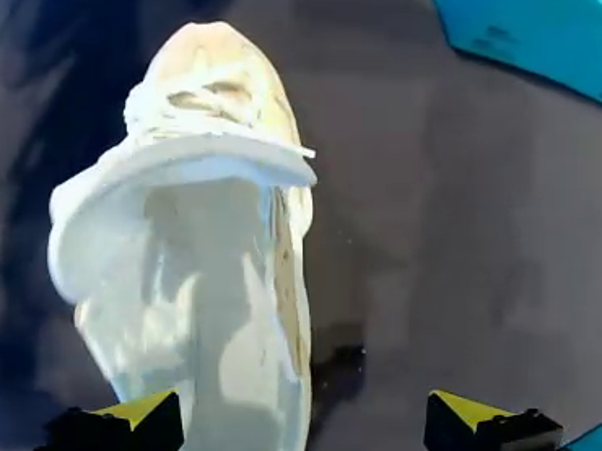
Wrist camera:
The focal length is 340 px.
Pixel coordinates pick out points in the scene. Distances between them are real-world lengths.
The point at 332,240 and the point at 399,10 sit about 226 mm from each other.
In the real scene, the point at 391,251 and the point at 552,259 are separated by 172 mm, point to point.
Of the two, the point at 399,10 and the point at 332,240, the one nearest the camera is the point at 332,240.
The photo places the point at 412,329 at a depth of 229 mm.
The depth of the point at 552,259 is 256 mm.
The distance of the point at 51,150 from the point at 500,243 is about 366 mm.
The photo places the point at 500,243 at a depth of 248 mm.
